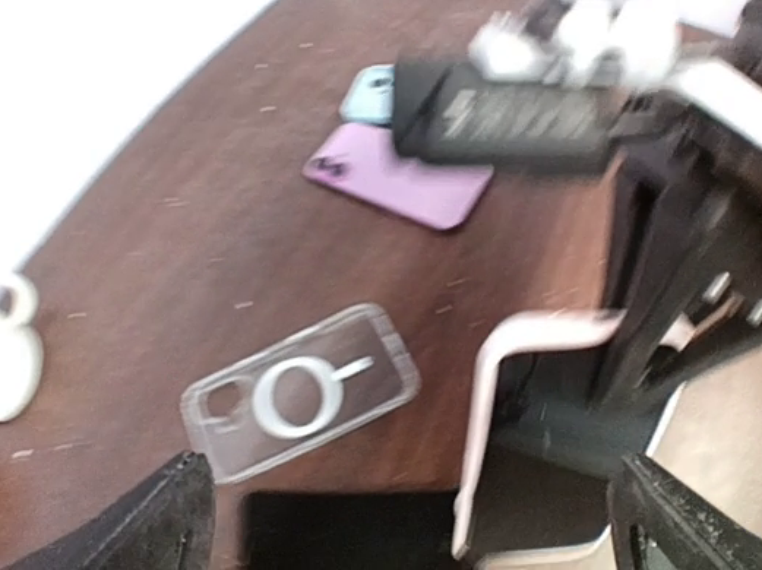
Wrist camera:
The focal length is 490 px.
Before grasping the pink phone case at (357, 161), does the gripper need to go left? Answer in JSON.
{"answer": true}
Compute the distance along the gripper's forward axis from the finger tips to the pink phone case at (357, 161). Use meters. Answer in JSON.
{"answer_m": 0.341}
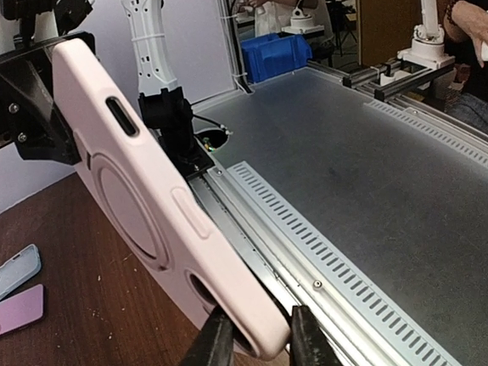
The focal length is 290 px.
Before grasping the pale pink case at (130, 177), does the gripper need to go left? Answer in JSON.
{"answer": true}
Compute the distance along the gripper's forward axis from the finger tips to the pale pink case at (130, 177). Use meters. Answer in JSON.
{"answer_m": 0.016}
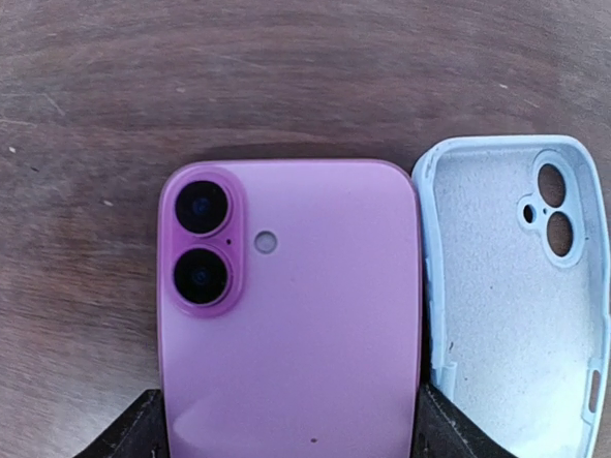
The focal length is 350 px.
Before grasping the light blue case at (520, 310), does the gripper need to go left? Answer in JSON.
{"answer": false}
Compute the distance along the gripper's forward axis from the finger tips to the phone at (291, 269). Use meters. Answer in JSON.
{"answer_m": 0.011}
